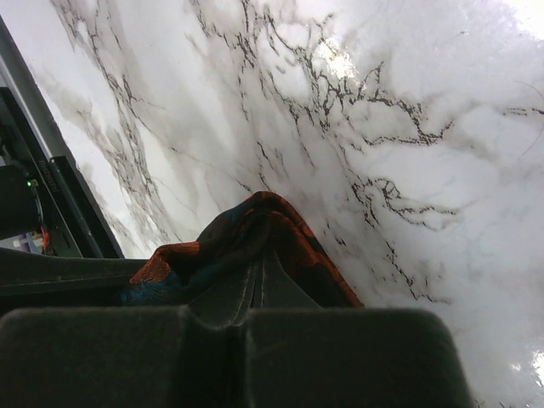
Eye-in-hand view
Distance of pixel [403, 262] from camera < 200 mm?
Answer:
yes
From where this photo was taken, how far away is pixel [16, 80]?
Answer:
The camera is 291 mm from pixel [16, 80].
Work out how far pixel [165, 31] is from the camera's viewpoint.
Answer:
Pixel [165, 31] sits about 160 mm away.
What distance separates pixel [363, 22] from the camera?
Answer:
That's 105 mm.
